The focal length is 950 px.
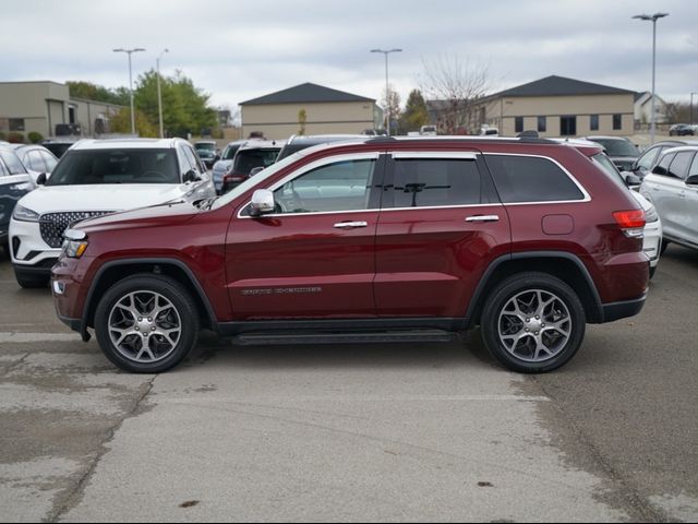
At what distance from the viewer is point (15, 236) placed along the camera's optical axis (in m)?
11.5

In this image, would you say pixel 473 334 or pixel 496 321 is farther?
pixel 473 334

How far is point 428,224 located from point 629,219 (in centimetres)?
159

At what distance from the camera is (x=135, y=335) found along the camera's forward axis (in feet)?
24.8

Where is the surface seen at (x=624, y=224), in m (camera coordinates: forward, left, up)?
(7.41, -2.16, 0.30)

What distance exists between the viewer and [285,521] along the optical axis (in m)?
4.56

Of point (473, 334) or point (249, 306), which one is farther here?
point (473, 334)

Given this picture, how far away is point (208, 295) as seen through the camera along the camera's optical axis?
24.5ft

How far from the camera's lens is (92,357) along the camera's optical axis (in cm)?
830

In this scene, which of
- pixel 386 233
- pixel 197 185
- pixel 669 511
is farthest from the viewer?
pixel 197 185

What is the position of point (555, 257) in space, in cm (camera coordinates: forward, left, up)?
(741, -162, 4)

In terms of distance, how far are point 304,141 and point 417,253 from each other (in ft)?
23.5

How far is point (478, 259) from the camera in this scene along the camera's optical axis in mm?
7367

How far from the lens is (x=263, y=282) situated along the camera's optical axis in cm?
741

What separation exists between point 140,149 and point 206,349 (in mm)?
5366

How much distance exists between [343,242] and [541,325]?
5.58 ft

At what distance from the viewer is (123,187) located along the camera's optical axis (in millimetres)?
12133

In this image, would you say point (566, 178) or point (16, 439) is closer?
point (16, 439)

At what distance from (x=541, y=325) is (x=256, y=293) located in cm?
226

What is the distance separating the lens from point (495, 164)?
7633mm

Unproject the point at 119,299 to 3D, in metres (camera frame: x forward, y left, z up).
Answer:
(7.50, 1.82, -0.30)

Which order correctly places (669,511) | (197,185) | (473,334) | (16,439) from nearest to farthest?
(669,511), (16,439), (473,334), (197,185)

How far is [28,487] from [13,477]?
0.71ft
